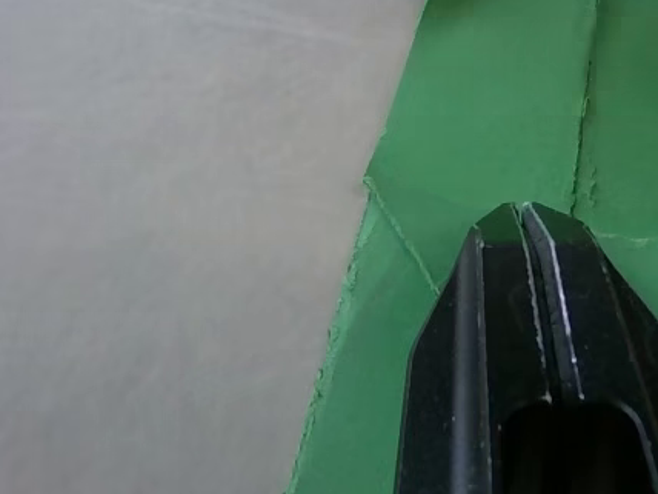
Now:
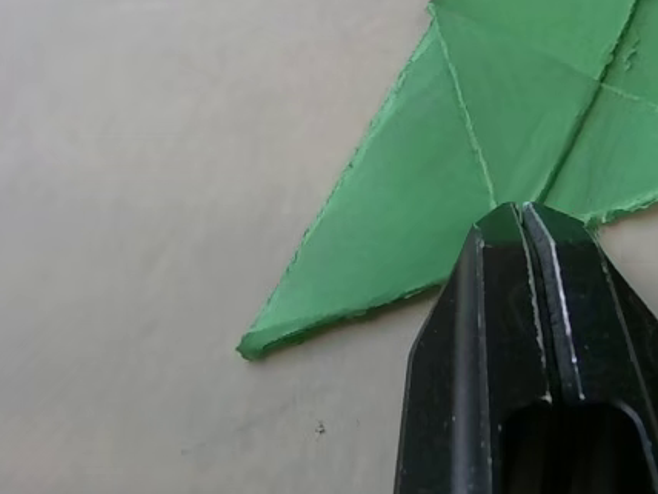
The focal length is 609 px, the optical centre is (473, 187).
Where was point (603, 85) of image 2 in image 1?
hidden
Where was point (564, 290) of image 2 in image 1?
on the gripper
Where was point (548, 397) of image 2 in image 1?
on the gripper
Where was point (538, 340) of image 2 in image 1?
on the gripper
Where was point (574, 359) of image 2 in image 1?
on the gripper
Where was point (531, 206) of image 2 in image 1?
on the gripper
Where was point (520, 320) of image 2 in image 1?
on the gripper
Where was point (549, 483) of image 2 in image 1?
on the gripper
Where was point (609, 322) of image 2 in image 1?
on the gripper
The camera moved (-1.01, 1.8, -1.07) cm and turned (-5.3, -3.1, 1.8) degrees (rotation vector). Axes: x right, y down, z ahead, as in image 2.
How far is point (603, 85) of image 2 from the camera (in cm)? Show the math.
Match in image 1: hidden, so can't triangulate
Depth by eye ~ 11.7 cm
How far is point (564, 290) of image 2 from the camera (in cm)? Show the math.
Match in image 1: it moves with the camera, so can't triangulate
Depth by eye ~ 6.9 cm
